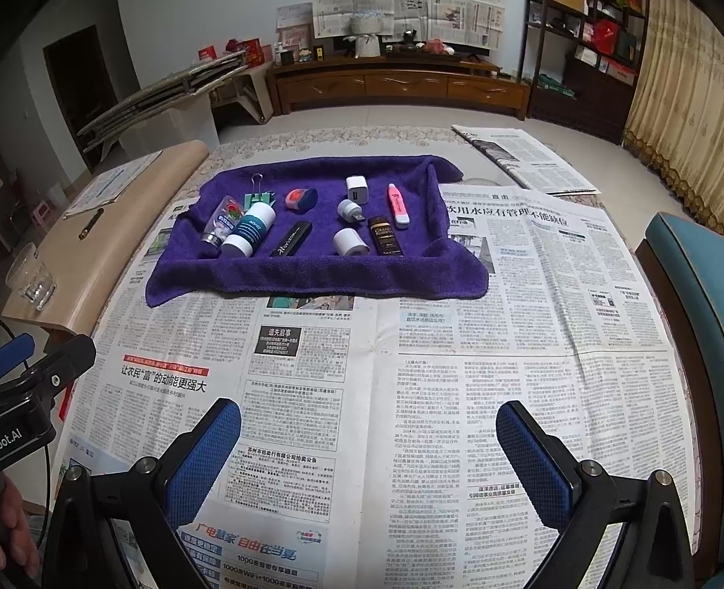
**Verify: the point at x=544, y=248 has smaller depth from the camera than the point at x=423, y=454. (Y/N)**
N.

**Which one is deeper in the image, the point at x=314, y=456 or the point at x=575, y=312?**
The point at x=575, y=312.

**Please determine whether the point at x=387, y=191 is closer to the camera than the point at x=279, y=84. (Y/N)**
Y.

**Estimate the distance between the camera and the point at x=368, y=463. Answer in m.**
0.20 m.

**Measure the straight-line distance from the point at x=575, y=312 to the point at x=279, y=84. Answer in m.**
2.22 m.

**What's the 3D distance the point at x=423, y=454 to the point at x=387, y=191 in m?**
0.32 m.

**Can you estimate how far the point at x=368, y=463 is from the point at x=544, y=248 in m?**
0.31 m.

